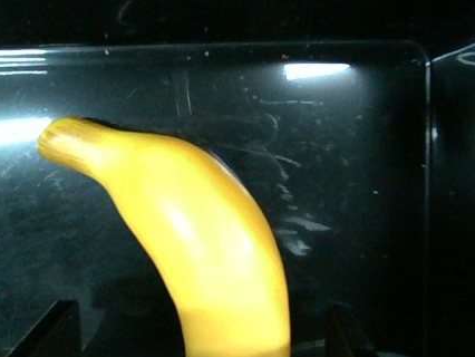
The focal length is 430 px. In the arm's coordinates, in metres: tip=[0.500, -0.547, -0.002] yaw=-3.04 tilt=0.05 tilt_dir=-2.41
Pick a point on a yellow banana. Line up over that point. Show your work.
Yellow banana: at (205, 234)
Spot straight below the gripper: (202, 327)
Offset right in the image: about 0.002 m
Offset up in the image: about 0.043 m
Image right, in the arm's axes = (cos(yaw), sin(yaw)) = (cos(-3.04), sin(-3.04)) = (-0.995, -0.101)
Image up, in the arm's axes = (-sin(yaw), cos(yaw)) = (0.101, -0.995)
Move = offset right * image right + offset up * image up = 0.002 * (-0.995, -0.101) + 0.043 * (0.101, -0.995) = (0.002, -0.043) m
Goal = tip + move = (0.500, -0.547) + (0.002, -0.043) = (0.502, -0.590) m
Length of the move = sqrt(0.002^2 + (-0.043)^2) = 0.043 m
Lined up before the move (within 0.02 m)? 0.043 >= 0.02, so no
